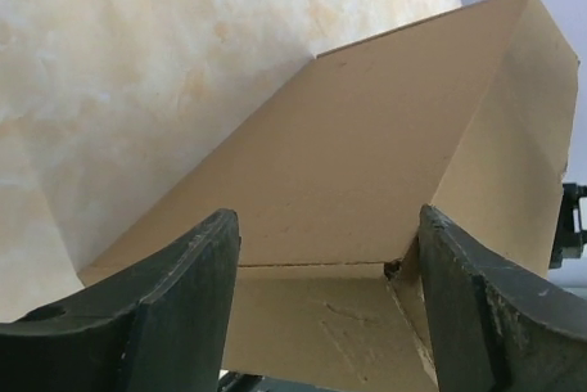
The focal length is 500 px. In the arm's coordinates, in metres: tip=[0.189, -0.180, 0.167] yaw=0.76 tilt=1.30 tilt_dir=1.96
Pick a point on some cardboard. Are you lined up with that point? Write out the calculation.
Cardboard: at (446, 112)
Where the gripper would land if lowered vertically: (68, 242)
Offset right in the image ≈ 0.074 m
Offset up in the image ≈ 0.051 m
Image right, in the arm's axes = (cos(yaw), sin(yaw)) = (cos(0.76), sin(0.76)) = (0.725, 0.689)
Image up, in the arm's axes = (-sin(yaw), cos(yaw)) = (-0.689, 0.725)
Move = offset right · image right + offset up · image up = 0.074 · (0.725, 0.689) + 0.051 · (-0.689, 0.725) = (0.019, 0.088) m
New position = tip + move = (0.189, -0.180) + (0.019, 0.088) = (0.208, -0.092) m
Length of the move = √(0.019² + 0.088²) = 0.090 m
Lined up (within 0.02 m)? 0.090 ≥ 0.02, so no
